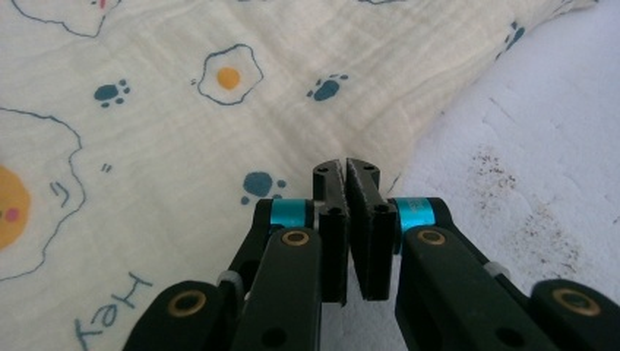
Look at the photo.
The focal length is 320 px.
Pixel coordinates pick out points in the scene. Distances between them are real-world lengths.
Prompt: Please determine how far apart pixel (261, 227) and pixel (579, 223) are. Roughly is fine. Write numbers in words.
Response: One hundred seven millimetres

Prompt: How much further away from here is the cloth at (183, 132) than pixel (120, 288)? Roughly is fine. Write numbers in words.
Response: Twenty-five millimetres

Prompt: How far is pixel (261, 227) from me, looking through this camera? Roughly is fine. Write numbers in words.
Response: Eighty-one millimetres

